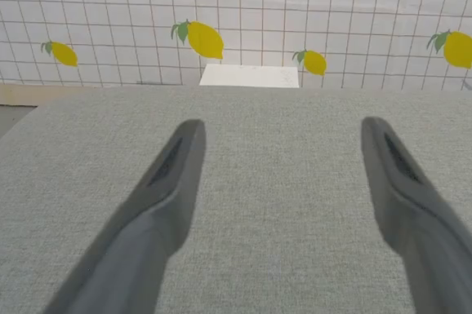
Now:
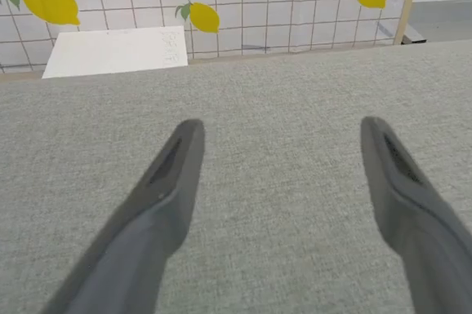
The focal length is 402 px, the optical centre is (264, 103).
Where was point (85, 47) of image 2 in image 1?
[223, 76]
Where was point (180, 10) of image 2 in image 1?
[296, 55]
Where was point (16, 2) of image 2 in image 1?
[183, 38]
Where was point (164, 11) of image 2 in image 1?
[285, 55]
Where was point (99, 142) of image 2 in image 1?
[274, 115]
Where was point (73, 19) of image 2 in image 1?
[218, 55]
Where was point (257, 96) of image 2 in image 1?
[360, 105]
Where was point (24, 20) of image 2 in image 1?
[184, 52]
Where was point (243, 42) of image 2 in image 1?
[343, 85]
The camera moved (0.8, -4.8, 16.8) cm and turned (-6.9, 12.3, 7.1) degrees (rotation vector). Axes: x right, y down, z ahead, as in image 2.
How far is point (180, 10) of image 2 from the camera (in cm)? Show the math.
In image 1: (296, 55)
Lens distortion: small
Without the rotation = (296, 55) rotated by (6.9, -12.3, -7.1) degrees = (200, 6)
Disparity in x = 200 - 180 = 20 px
Pixels from centre = 200 - 264 = -64 px
Depth = (focal length * move right - pixels from centre * move ahead) / disparity = (402 * 0.8 - (-64) * 16.8) / 20 = (321.6 - (-1075.2)) / 20 = 1396.8 / 20 = 69.8 cm
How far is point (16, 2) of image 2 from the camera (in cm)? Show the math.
In image 1: (183, 38)
Lens distortion: small
Without the rotation = (183, 38) rotated by (6.9, -12.3, -7.1) degrees = (72, -2)
Disparity in x = 72 - 16 = 56 px
Pixels from centre = 72 - 264 = -192 px
Depth = (focal length * move right - pixels from centre * move ahead) / disparity = (402 * 0.8 - (-192) * 16.8) / 56 = (321.6 - (-3225.6)) / 56 = 3547.2 / 56 = 63.3 cm
